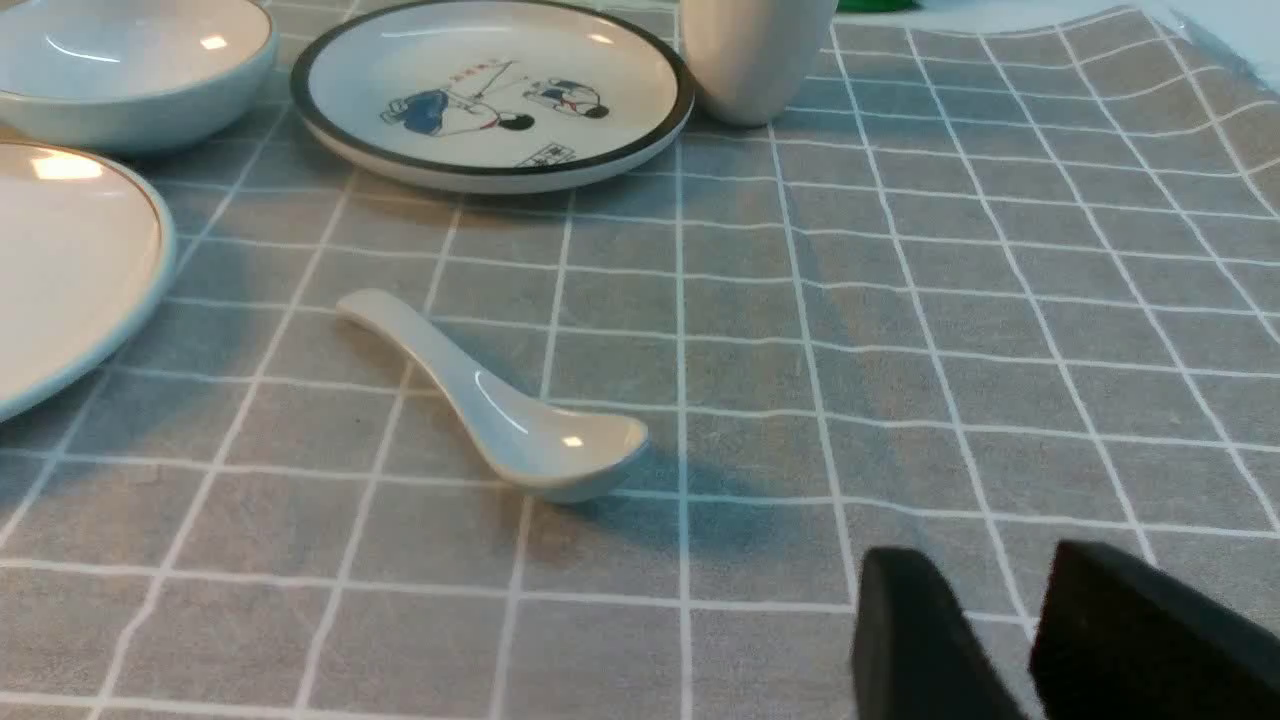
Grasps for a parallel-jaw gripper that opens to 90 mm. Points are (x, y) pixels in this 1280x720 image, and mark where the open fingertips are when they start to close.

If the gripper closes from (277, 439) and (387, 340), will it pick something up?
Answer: No

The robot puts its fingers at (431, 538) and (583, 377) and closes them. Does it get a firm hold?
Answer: Yes

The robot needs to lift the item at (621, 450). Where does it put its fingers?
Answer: [[414, 447], [516, 373]]

